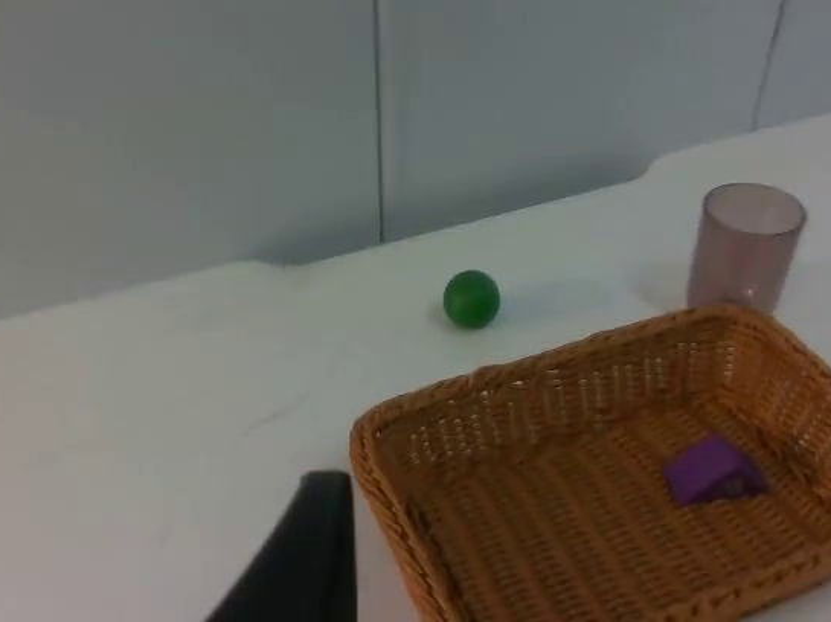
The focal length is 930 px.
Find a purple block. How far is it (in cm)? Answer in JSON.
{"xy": [714, 470], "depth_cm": 57.2}
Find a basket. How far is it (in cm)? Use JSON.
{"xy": [511, 480], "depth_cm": 60.3}
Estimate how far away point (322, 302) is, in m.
0.779
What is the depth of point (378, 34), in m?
0.762
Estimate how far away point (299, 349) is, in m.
0.731
